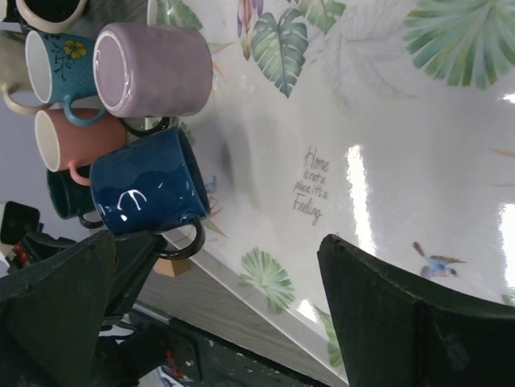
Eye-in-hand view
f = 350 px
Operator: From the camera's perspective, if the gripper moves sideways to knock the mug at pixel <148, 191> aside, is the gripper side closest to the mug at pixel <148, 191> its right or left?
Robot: Left.
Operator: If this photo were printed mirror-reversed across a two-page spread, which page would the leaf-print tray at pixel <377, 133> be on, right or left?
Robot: Left.
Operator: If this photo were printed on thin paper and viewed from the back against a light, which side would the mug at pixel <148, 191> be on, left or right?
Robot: Right.
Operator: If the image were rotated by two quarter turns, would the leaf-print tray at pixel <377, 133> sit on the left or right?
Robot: Left.
